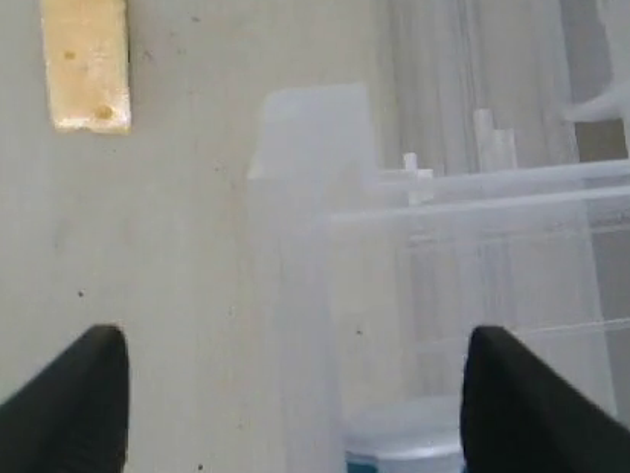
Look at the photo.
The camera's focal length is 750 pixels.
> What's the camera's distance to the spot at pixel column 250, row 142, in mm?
~348 mm
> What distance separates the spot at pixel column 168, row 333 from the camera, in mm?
~328 mm
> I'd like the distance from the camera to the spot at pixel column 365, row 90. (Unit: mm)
~358 mm
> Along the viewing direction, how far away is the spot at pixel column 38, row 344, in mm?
~315 mm
